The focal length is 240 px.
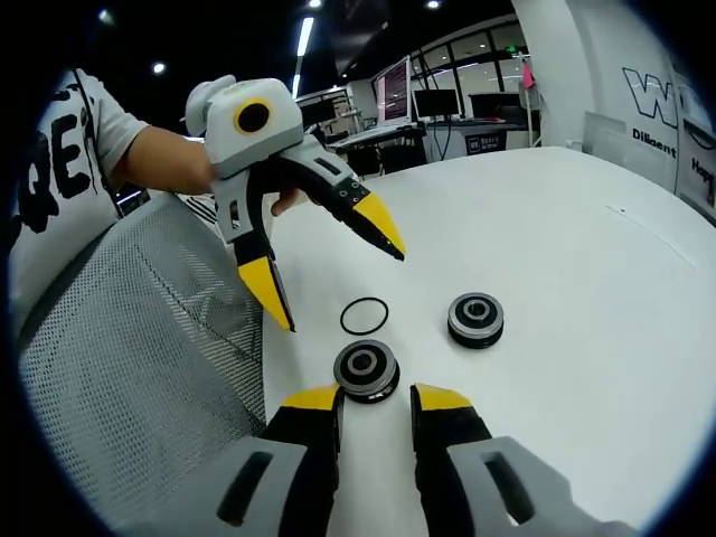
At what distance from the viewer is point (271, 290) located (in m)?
0.129

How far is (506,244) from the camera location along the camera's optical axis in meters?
0.236

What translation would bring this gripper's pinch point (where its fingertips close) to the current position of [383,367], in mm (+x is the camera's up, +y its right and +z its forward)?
(3, 5, 16)

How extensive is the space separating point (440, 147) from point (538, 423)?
2.208 m

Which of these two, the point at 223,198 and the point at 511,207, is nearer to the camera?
the point at 223,198

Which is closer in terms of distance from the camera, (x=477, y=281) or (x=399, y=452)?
(x=399, y=452)

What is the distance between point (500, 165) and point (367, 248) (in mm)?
462

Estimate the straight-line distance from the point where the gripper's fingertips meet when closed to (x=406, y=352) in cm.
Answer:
4.6

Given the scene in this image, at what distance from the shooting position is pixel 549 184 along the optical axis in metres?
0.351

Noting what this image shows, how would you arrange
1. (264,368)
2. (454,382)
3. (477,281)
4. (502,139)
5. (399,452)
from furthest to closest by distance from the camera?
(502,139) → (477,281) → (264,368) → (454,382) → (399,452)

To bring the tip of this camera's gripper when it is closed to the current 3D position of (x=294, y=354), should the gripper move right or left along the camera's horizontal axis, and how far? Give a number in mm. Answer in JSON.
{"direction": "left", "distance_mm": 67}

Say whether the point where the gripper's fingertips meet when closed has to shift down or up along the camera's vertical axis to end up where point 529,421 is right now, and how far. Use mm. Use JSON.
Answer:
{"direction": "down", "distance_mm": 26}

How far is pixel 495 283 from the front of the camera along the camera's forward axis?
0.195m

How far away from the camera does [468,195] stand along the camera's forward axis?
366 millimetres

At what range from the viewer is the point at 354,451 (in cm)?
11.4

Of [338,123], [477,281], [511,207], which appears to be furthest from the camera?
[338,123]

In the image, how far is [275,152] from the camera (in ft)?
0.522

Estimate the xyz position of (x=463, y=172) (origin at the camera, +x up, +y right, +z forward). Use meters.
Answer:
(0.235, 0.220, 0.479)

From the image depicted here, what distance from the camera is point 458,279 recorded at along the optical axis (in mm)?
213

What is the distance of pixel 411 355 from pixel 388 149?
8.820 ft

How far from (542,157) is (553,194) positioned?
36.2 centimetres

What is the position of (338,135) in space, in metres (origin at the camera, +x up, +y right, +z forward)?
(0.535, -0.115, 0.797)

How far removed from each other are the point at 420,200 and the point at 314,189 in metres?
0.262

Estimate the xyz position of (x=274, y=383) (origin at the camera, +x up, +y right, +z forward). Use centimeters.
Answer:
(-8.8, -7.6, 16.7)

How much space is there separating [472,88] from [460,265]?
4213 mm

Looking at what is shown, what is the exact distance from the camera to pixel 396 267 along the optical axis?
0.249 meters

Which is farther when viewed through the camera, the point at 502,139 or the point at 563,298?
the point at 502,139
